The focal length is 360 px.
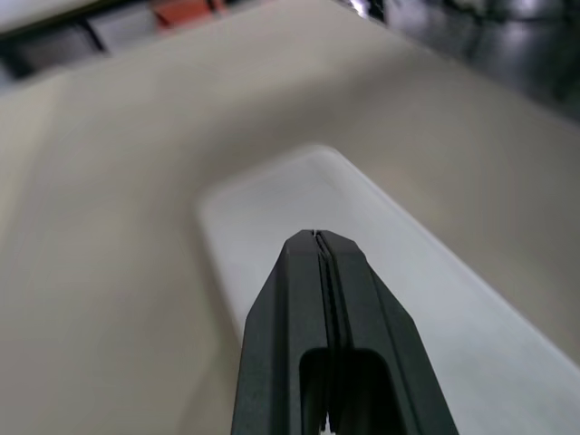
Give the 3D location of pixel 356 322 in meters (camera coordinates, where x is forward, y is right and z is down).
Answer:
(0.062, 0.012, 0.018)

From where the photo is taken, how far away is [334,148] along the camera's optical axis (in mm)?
234

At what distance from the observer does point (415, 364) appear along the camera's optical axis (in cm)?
6.0

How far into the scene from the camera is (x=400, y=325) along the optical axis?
64 mm

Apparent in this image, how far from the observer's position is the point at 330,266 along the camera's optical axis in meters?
0.073

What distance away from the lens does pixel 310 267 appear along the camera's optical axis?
7.3 centimetres

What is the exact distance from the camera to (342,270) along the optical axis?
7.1 cm

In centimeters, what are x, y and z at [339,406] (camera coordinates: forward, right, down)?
(6.4, 0.9, 3.4)

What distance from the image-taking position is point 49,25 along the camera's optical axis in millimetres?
908

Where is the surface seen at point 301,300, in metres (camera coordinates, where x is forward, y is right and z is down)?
(0.065, 0.002, 0.015)

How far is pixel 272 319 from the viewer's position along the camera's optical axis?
64 mm

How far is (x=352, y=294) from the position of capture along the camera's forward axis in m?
0.066
